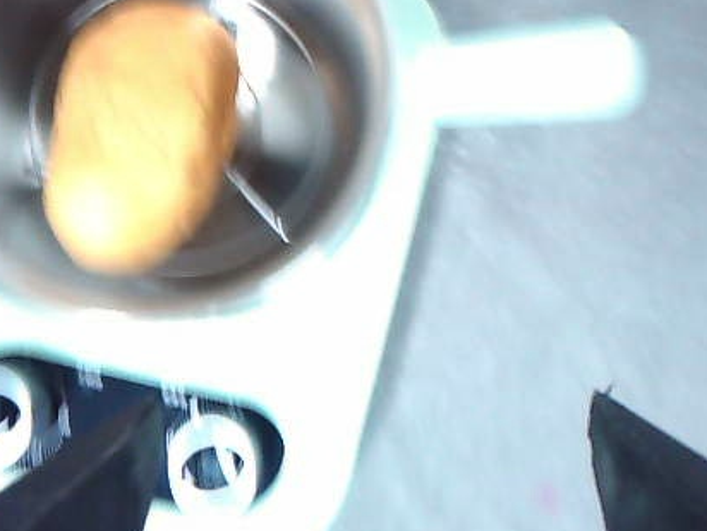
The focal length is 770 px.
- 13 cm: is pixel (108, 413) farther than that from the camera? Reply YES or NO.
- YES
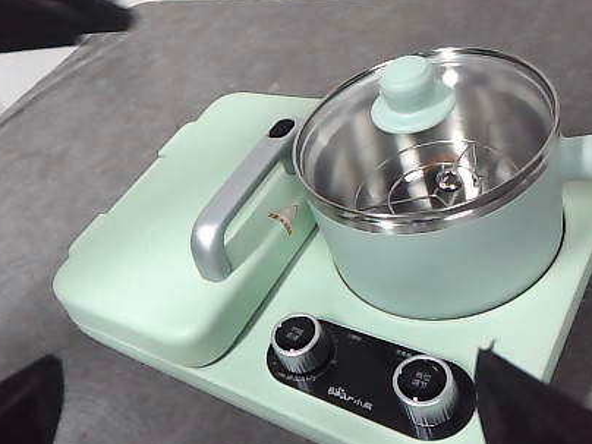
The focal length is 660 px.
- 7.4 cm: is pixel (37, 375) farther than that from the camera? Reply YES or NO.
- YES
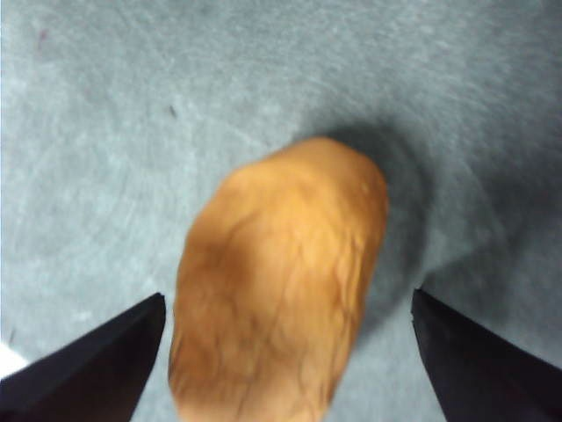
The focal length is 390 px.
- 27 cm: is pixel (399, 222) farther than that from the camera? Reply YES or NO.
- NO
